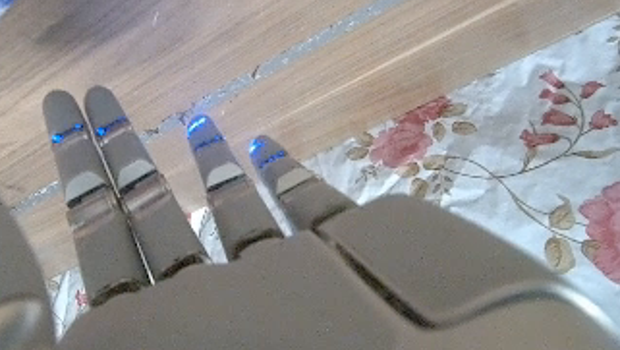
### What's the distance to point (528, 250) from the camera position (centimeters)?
The depth is 46.7 centimeters.

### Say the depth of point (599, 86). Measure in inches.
It's about 20.2 inches away.

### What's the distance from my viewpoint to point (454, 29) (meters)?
Roughly 0.373 meters.

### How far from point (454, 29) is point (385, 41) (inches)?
Approximately 2.6 inches.

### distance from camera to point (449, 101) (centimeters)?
Roughly 53.0 centimeters from the viewpoint.

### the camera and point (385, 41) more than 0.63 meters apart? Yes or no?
No.

